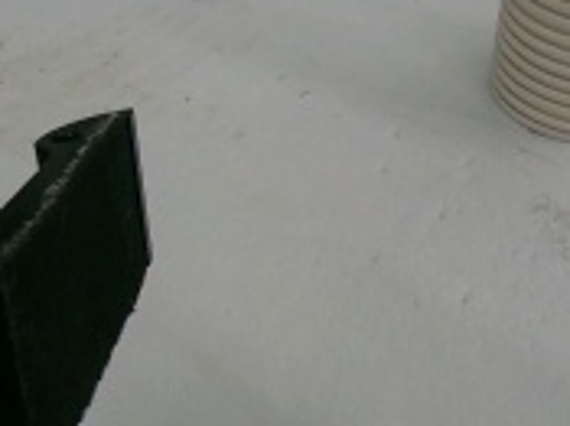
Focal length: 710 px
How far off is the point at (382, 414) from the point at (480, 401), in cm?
Roughly 2.4 cm.
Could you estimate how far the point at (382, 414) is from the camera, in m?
About 0.173 m.
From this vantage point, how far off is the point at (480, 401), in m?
I'd say 0.173 m.
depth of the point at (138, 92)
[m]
About 0.279 m from the camera.
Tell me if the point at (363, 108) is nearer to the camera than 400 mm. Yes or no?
Yes.
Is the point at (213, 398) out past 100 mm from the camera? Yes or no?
Yes.
